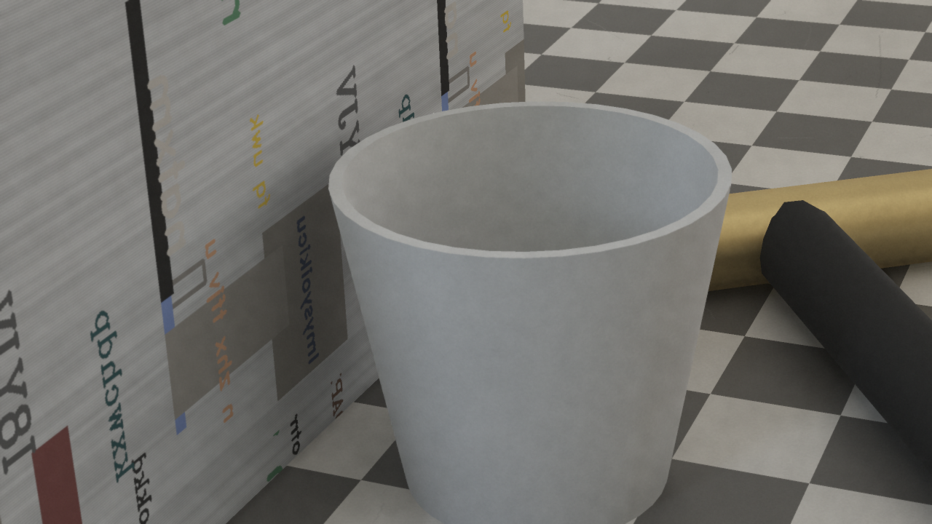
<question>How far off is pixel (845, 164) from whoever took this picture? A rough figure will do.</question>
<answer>about 0.61 m</answer>
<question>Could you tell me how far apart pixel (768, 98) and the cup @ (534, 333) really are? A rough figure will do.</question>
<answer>about 0.31 m</answer>
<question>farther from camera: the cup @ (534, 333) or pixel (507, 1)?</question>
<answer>pixel (507, 1)</answer>
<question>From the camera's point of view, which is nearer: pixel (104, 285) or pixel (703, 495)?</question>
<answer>pixel (104, 285)</answer>
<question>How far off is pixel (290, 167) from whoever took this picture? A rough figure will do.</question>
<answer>about 0.43 m</answer>
